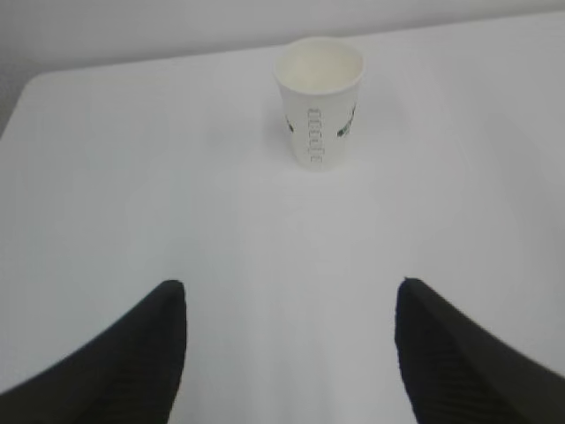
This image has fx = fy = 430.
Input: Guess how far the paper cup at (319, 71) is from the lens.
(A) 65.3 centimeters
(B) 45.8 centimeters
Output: (B)
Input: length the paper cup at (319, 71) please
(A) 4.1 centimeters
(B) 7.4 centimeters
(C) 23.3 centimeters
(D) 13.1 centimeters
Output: (D)
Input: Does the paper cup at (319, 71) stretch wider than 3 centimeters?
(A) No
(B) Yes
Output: (B)
